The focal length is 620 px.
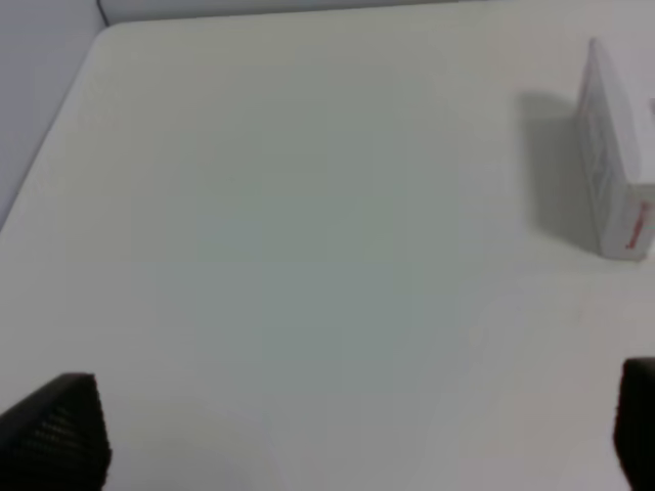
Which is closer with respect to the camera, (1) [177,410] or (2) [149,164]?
(1) [177,410]

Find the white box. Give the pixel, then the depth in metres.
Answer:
(614, 165), 0.389 metres

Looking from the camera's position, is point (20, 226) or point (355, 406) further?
point (20, 226)

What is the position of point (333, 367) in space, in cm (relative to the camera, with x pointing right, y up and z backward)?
(0.4, -7.6, -37.8)

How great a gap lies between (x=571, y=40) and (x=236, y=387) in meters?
0.435

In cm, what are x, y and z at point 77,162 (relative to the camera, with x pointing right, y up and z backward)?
(-21.2, 6.8, -53.4)

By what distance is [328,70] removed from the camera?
0.584 metres

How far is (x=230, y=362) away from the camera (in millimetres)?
389

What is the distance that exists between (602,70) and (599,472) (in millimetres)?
261

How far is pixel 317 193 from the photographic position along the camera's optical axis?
47.9 cm

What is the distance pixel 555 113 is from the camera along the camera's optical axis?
20.12 inches

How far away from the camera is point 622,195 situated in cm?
37.0

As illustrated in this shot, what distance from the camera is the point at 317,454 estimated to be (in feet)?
1.128

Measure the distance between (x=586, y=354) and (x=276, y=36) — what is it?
0.431 metres

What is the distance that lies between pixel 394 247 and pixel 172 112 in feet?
0.850

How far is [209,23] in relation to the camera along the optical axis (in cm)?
66.1

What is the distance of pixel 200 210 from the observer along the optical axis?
481 mm
